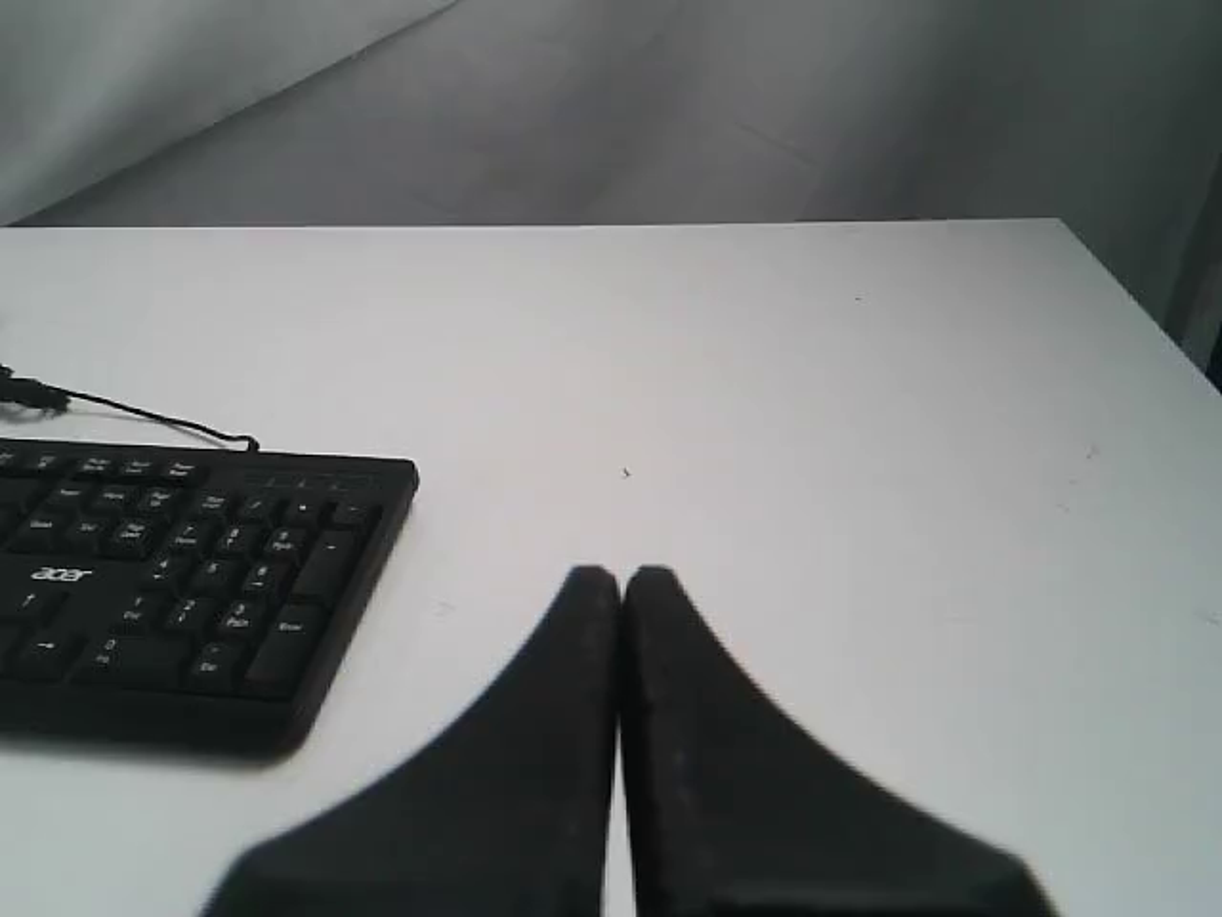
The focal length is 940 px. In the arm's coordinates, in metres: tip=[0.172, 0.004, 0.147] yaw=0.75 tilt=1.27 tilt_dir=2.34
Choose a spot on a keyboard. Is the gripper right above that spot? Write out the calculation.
Keyboard: pixel (180, 574)
Where the gripper would land: below the picture
Offset right in the picture ≈ -0.159 m
Offset up in the picture ≈ 0.163 m
Picture right, in the arm's axes = (cos(yaw), sin(yaw)) = (cos(0.75), sin(0.75)) = (0.732, 0.682)
Picture up, in the arm's axes = (-sin(yaw), cos(yaw)) = (-0.682, 0.732)
Move = offset right × picture right + offset up × picture up = -0.159 × (0.732, 0.682) + 0.163 × (-0.682, 0.732) = (-0.228, 0.011) m
Target = tip + move = (0.172, 0.004) + (-0.228, 0.011) = (-0.056, 0.015) m
Distance to move = √((-0.228)² + 0.011²) = 0.228 m
Lined up (within 0.02 m)? 0.228 ≥ 0.02, so no
